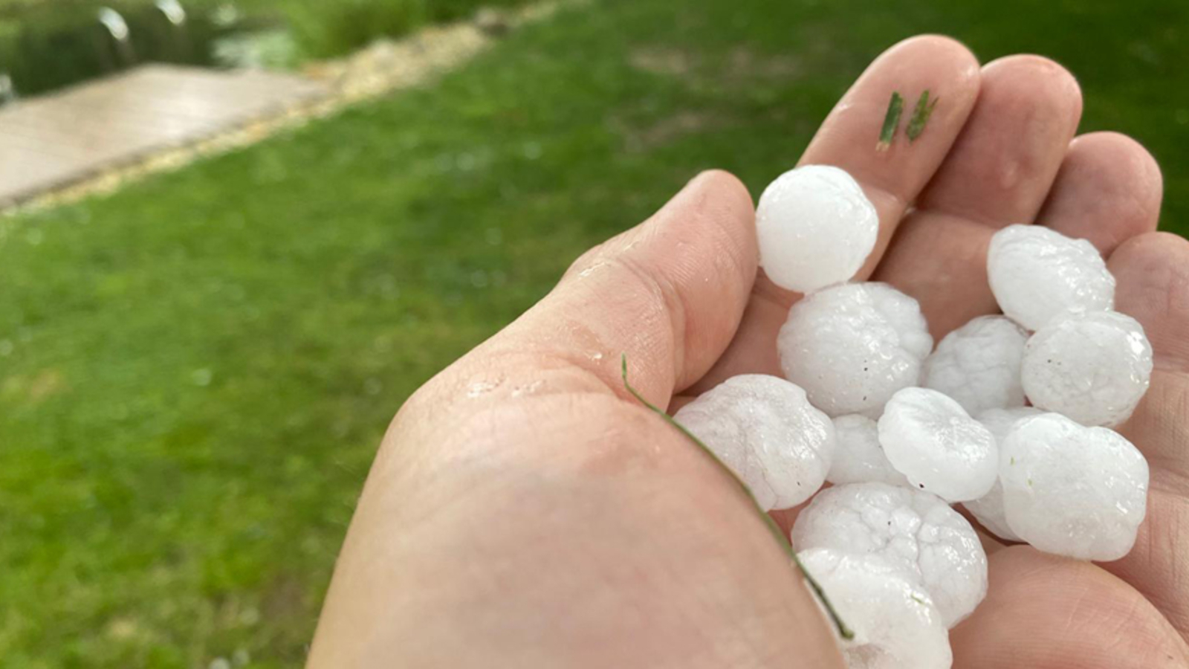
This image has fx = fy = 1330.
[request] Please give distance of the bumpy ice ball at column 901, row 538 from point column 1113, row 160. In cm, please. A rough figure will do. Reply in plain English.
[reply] Measured in 3D, the distance from the bumpy ice ball at column 901, row 538 to point column 1113, row 160 is 10 centimetres.
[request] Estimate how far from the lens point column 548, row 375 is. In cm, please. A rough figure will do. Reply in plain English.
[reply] Point column 548, row 375 has a depth from the camera of 19 centimetres.
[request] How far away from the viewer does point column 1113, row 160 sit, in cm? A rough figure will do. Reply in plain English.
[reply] From the lens, point column 1113, row 160 is about 26 centimetres away.
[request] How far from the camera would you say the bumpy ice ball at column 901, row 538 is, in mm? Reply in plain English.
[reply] In camera coordinates, the bumpy ice ball at column 901, row 538 has a depth of 202 millimetres.
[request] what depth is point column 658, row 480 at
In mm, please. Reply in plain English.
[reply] The z-distance from the camera to point column 658, row 480 is 185 millimetres.
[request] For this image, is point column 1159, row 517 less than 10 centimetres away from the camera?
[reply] nope
